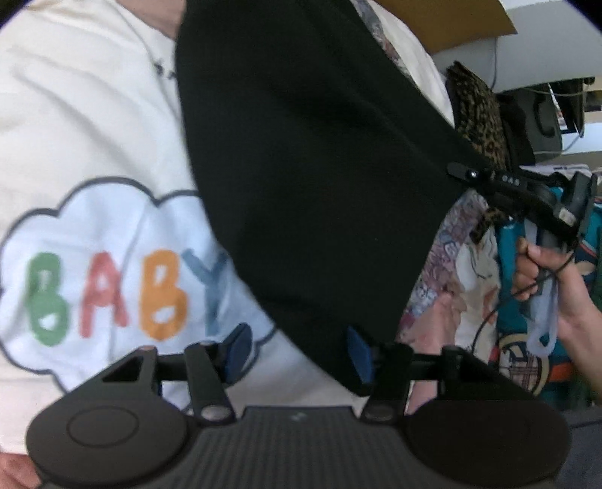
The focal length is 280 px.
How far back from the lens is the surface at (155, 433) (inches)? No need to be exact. Roughly 2 inches.
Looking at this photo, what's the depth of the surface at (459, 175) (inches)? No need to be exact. Its depth is about 10 inches.
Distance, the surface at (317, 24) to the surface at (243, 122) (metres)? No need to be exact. Looks like 0.13 metres.
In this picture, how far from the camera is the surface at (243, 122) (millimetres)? 155 millimetres, roughly.
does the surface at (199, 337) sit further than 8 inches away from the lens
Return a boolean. false
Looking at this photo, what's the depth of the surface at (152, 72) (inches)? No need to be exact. I'd estimate 5 inches.
